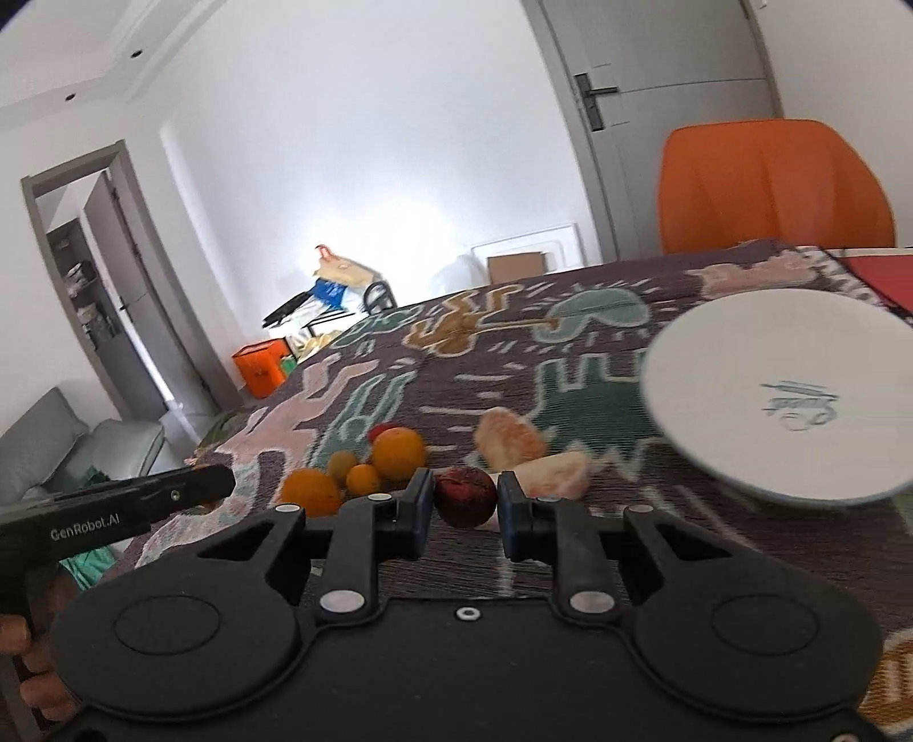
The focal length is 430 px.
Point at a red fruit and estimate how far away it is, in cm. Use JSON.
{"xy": [464, 493], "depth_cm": 12.1}
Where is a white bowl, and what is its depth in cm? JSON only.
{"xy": [784, 392], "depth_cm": 21.4}
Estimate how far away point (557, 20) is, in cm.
113.5
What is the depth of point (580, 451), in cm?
22.9
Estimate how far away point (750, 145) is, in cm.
55.5
